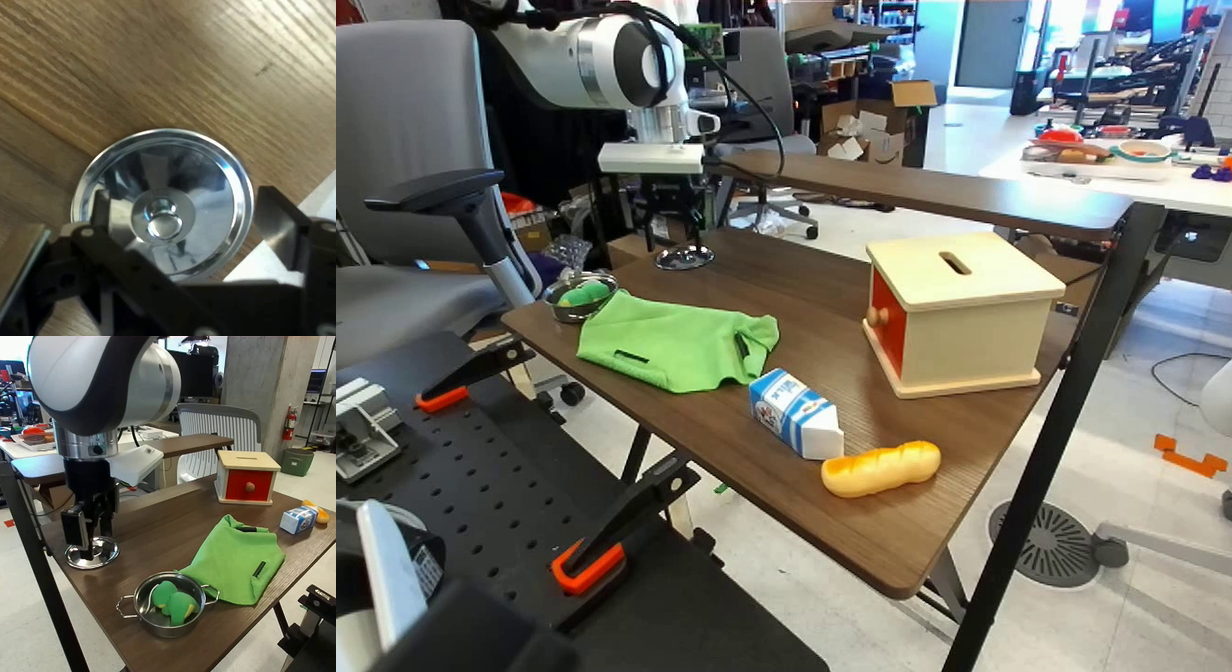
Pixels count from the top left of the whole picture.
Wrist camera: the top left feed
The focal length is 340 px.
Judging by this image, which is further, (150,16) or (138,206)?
(138,206)

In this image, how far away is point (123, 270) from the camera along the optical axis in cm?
9.6

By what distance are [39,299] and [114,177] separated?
9.2cm

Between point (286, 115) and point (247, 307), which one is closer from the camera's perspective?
point (247, 307)

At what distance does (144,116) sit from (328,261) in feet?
0.327

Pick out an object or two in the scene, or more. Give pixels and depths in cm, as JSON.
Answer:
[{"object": "lid", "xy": [164, 205], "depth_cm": 18.2}]

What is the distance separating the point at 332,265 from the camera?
0.332 feet

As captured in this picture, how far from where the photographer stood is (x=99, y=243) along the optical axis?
115mm

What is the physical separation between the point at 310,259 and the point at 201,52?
10.1 cm

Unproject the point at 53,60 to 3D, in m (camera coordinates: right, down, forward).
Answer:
(-0.052, -0.049, 0.151)

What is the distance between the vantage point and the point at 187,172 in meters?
0.178

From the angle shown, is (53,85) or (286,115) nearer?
(53,85)

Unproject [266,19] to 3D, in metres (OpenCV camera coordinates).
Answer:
(0.044, -0.066, 0.159)

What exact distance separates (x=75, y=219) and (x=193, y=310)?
114mm

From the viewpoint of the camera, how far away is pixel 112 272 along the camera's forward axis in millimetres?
98

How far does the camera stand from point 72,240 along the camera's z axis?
117 millimetres

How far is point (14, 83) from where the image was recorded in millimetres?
152

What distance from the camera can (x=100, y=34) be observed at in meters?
0.151
